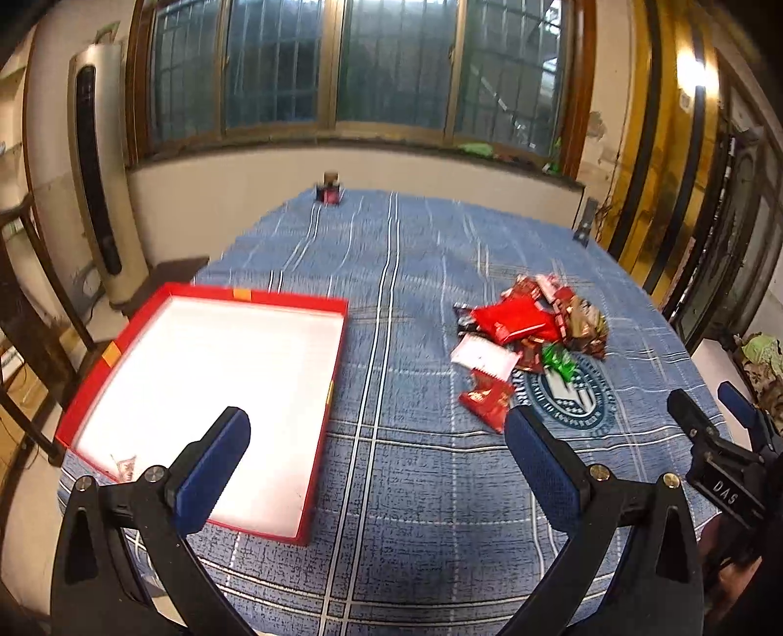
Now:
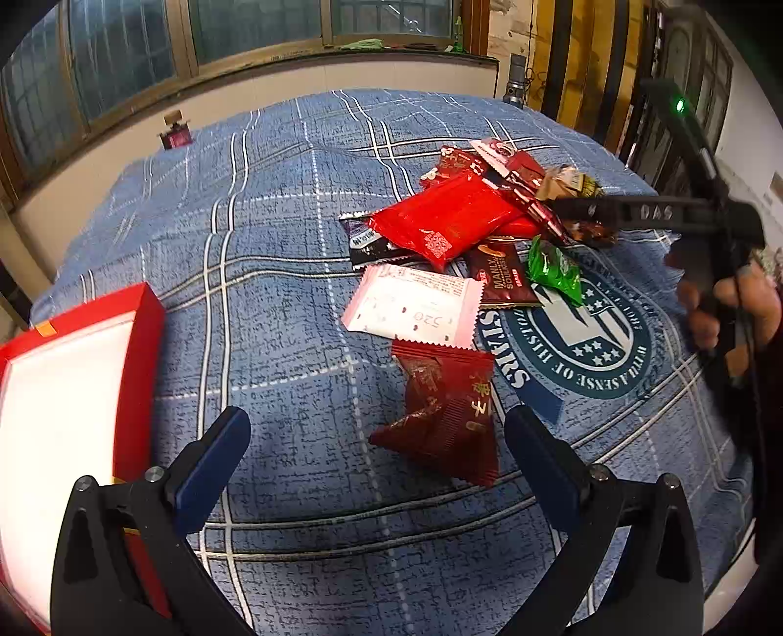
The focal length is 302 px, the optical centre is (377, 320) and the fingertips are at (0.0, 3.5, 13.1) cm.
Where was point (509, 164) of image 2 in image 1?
[555, 295]
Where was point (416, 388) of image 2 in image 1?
[479, 387]
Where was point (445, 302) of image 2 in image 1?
[499, 359]
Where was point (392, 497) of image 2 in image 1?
[459, 429]
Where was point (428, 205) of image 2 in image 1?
[502, 311]
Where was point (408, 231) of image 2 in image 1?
[489, 322]
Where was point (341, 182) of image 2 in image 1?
[457, 283]
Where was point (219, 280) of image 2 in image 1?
[387, 315]
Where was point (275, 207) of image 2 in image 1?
[419, 286]
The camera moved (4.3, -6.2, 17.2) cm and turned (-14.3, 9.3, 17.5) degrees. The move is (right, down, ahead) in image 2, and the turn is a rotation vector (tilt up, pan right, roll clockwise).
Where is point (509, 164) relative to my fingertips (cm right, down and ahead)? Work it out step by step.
In image 1: (555, 295)
Lens distortion: too large to triangulate
Depth by eye: about 25.3 cm
Right of the camera: about 13.2 cm
Down from the camera: about -15.7 cm
Offset = (right, down, depth) - fingertips = (13.2, -15.7, 25.3) - (0.0, 3.5, 13.1) = (13.2, -19.2, 12.2) cm
Between the fingers? no
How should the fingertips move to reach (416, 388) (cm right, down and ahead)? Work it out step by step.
In image 1: (479, 387)
Lens distortion: small
Without the rotation = (479, 387) rotated by (14.3, -9.3, -17.5) degrees = (430, 286)
Disparity in y = 286 - 388 = -102 px
Pixels from centre = 286 - 320 = -34 px
Depth = (focal length * move down - pixels from centre * move ahead) / disparity = (302 * (-6.2) - (-34) * 17.2) / (-102) = (-1872.4 - (-584.8)) / (-102) = -1287.6 / (-102) = 12.6 cm
Right of the camera = (x - centre x) * depth / focal length = (416 - 377) * 12.6 / 302 = 1.6 cm
Down from the camera = (y - centre y) * depth / focal length = (388 - 320) * 12.6 / 302 = 2.8 cm
Offset = (right, down, depth) - fingertips = (1.6, 2.8, 12.6) - (0.0, 3.5, 13.1) = (1.6, -0.7, -0.5) cm
Between the fingers? yes
